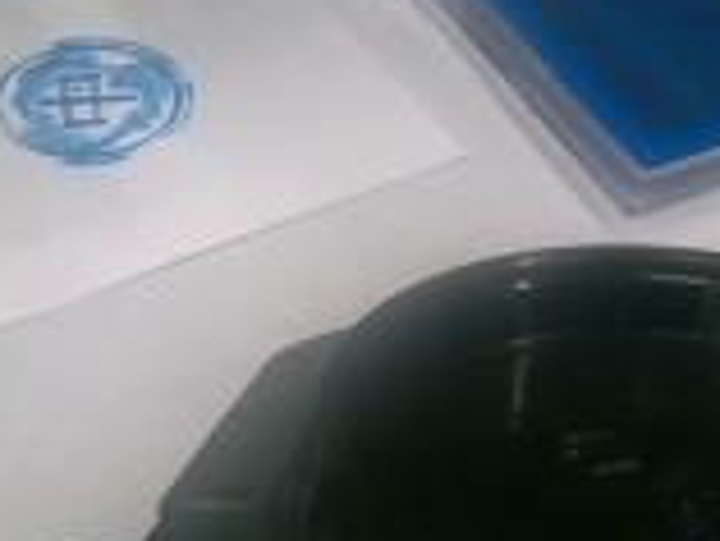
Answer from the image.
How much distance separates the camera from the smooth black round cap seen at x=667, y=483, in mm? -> Depth: 106 mm.
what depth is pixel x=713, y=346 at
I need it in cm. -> Looks like 12.4 cm.
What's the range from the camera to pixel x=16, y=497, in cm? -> The depth is 17.9 cm.
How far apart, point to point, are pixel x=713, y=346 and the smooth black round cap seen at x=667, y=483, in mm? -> Approximately 26 mm.
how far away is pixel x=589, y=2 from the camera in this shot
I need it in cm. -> 26.2 cm from the camera.
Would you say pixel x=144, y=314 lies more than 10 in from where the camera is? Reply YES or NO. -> NO
